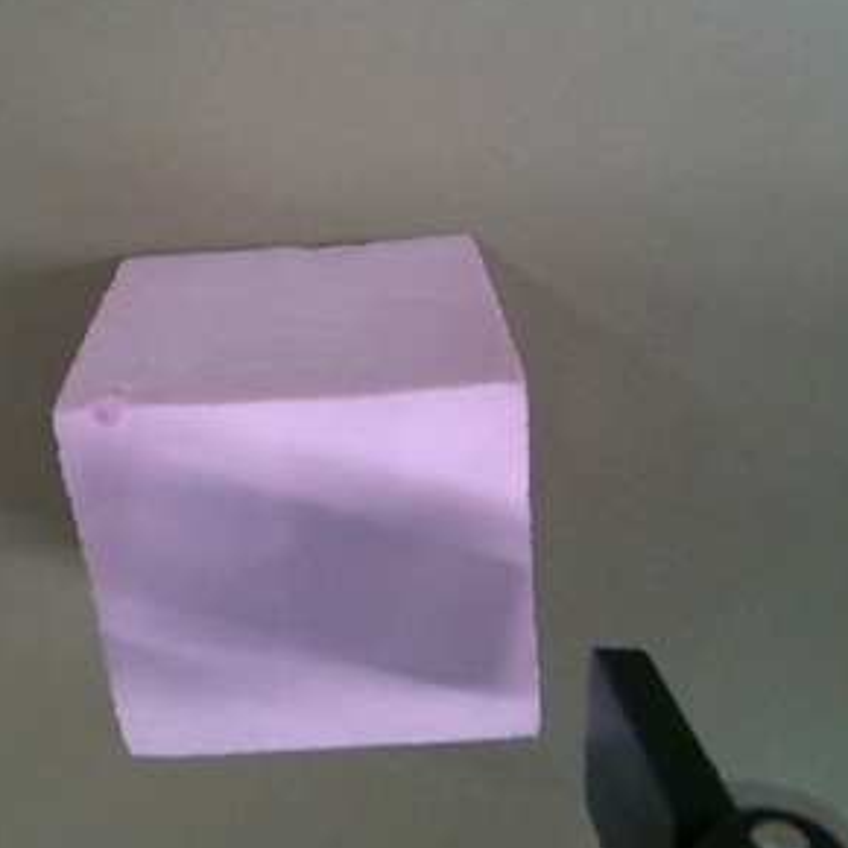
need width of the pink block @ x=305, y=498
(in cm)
Approximately 6.2 cm
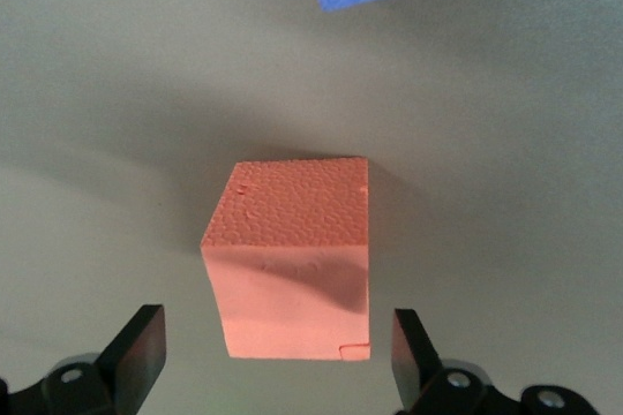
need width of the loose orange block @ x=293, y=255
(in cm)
Approximately 5.9 cm
